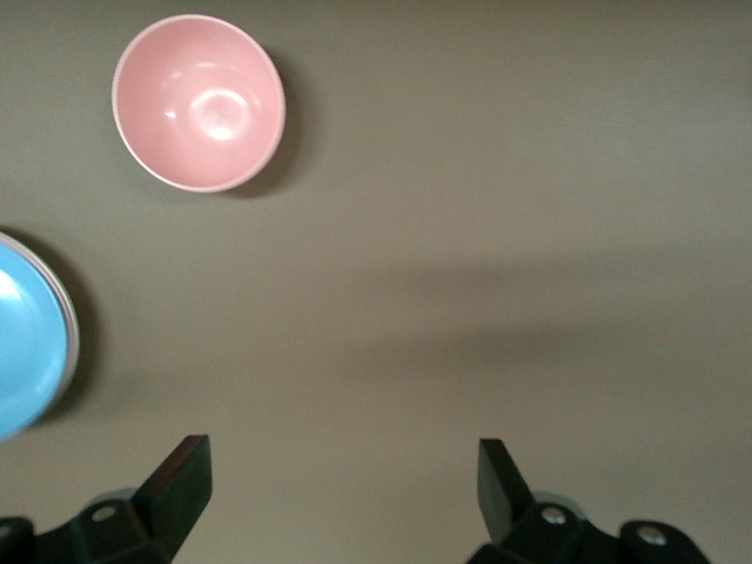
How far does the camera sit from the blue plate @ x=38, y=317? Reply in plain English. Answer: Roughly 425mm.
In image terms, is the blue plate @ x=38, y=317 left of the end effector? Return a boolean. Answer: true
